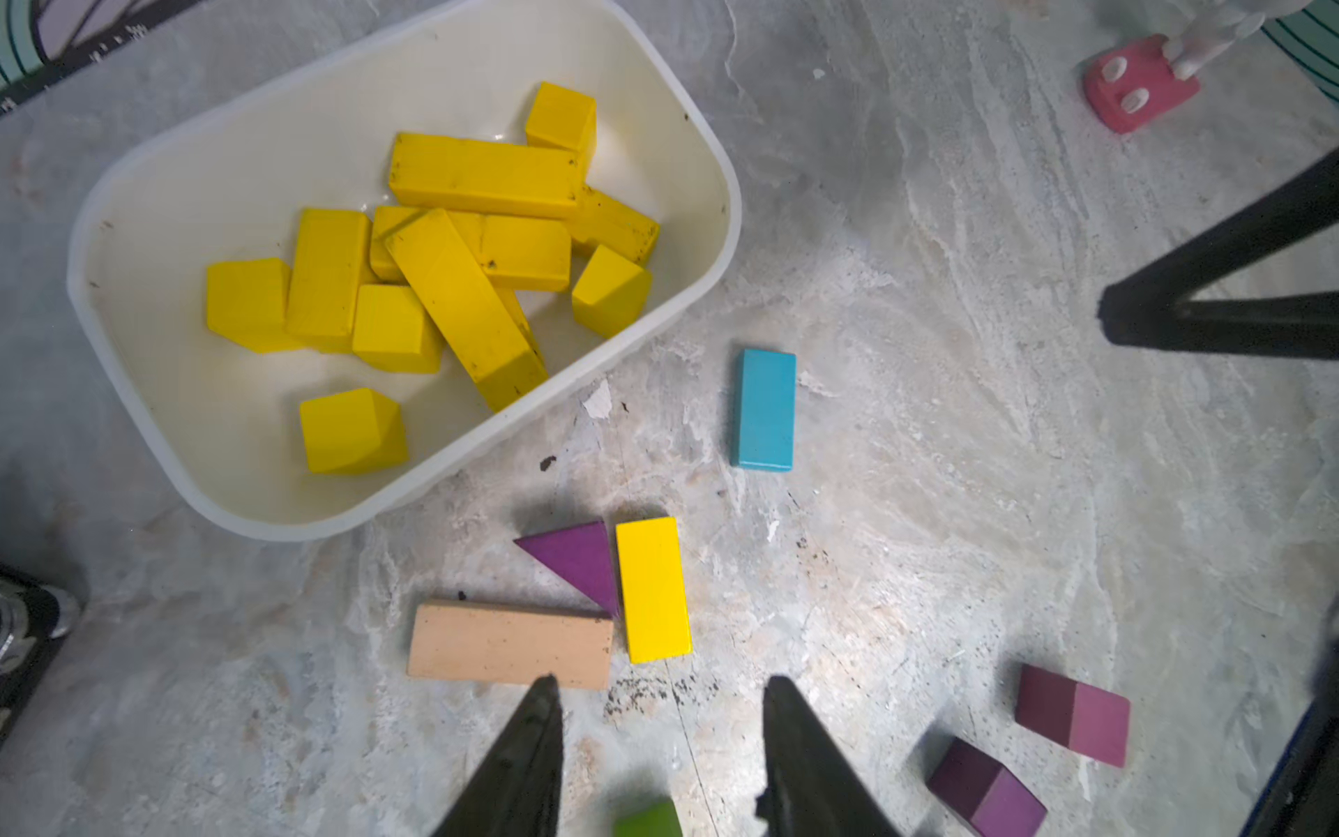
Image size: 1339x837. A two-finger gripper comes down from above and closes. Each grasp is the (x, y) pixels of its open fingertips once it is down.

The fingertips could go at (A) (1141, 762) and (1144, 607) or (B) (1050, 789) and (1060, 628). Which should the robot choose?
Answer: B

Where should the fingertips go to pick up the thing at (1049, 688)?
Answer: [[1034, 640], [1077, 772]]

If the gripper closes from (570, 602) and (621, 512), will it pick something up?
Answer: Yes

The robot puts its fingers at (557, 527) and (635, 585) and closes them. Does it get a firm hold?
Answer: No

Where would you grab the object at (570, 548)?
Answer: [[554, 594], [613, 502]]

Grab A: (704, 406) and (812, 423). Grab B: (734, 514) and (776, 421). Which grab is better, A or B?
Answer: A

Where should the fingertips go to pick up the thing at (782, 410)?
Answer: [[712, 407], [805, 419]]

